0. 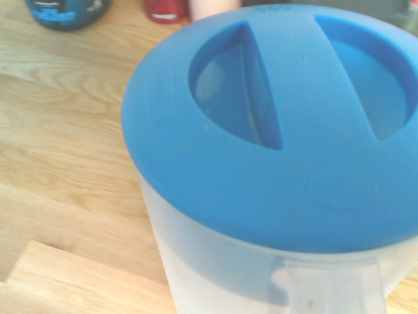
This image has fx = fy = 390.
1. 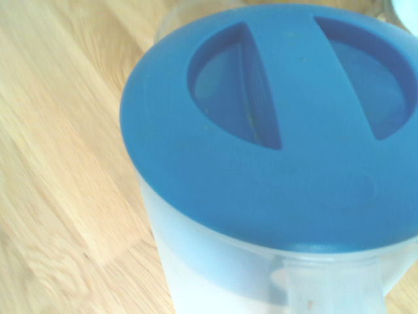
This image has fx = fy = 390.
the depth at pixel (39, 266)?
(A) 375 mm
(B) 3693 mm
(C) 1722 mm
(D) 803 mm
A
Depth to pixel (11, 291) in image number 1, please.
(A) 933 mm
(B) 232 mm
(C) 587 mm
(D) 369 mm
D
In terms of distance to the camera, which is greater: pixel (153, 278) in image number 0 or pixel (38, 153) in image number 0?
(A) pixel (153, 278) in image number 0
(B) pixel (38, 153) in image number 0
B
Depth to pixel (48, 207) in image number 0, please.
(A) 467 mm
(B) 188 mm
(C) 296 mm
A
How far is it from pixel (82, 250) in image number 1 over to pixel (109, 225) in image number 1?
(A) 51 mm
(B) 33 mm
B
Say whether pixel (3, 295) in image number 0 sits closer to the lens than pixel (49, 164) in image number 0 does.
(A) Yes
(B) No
A
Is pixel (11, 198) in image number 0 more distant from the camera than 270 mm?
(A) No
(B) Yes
B
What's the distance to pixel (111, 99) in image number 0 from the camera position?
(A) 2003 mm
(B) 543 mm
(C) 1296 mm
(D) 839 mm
B
